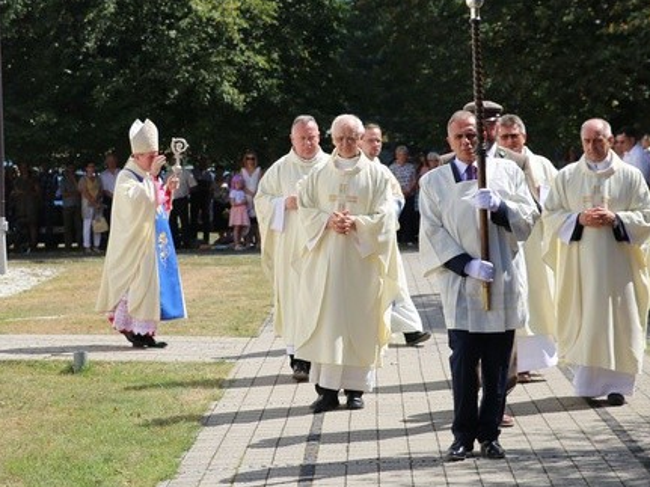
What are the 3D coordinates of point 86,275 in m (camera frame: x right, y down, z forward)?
(-3.63, 0.48, 25.75)

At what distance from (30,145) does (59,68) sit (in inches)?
71.6

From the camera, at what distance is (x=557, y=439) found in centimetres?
1014

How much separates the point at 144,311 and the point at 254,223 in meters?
18.5

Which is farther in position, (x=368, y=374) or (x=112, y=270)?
(x=112, y=270)

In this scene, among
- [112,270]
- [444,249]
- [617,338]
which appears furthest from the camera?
[112,270]

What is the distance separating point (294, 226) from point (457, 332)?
12.6 ft

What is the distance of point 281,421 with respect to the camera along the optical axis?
1109 centimetres

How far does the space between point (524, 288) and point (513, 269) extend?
0.59 feet

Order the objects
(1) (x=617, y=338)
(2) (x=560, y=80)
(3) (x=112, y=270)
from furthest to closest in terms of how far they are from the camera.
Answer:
1. (2) (x=560, y=80)
2. (3) (x=112, y=270)
3. (1) (x=617, y=338)

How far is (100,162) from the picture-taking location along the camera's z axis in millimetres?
38207

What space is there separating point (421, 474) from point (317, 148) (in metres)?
4.74

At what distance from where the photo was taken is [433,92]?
38.8m

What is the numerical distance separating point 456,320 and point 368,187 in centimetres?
224

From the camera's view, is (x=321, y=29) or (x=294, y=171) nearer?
(x=294, y=171)

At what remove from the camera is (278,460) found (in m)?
9.64

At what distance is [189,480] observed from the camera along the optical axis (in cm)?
911

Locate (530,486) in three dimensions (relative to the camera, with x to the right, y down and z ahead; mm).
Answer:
(1052, 1244, 8696)

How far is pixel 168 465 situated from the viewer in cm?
950

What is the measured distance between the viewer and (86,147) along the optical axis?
3770cm

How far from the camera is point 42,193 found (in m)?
34.6

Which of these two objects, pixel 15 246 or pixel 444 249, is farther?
pixel 15 246

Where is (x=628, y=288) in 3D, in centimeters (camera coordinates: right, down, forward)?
(211, 31, 1173)
